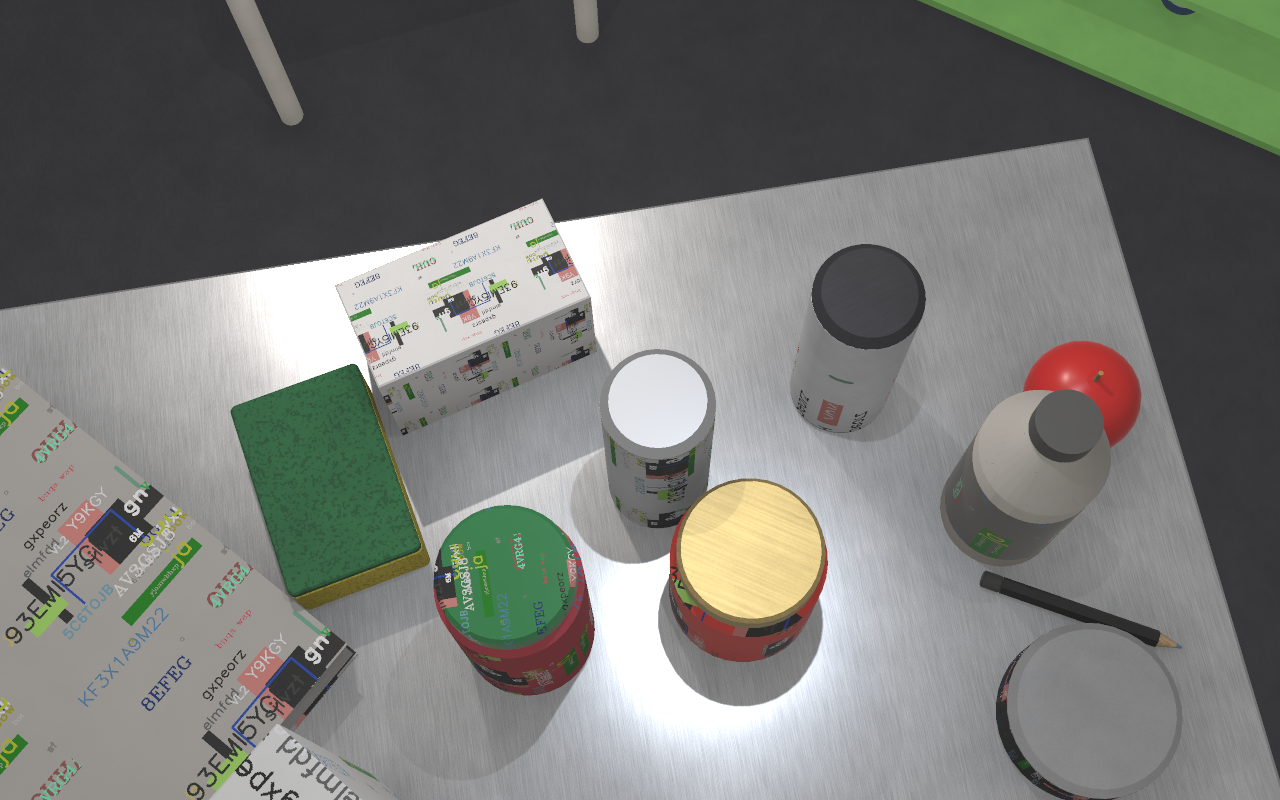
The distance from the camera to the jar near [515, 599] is 2.2 ft.
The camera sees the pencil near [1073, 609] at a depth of 2.6 ft.
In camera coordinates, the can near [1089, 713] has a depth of 2.4 ft.
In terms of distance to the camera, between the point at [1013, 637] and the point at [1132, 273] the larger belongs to the point at [1132, 273].
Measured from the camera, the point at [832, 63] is 6.2 ft away.
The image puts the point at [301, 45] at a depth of 6.3 ft.
